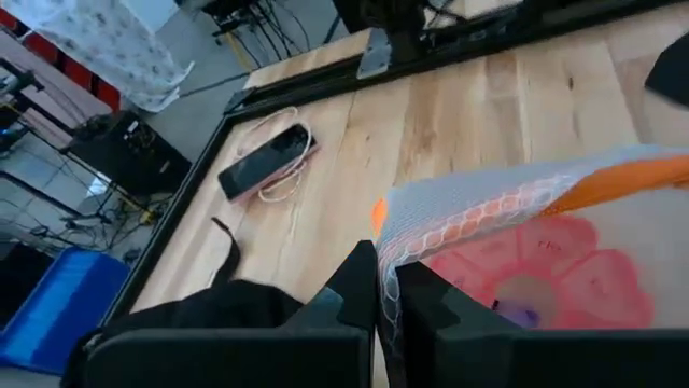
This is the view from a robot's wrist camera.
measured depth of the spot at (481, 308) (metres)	0.06
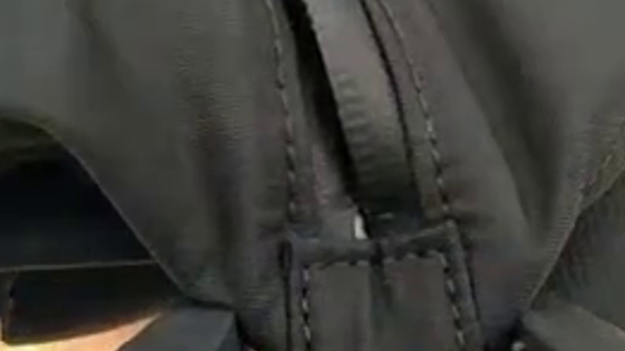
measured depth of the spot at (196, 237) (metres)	0.09
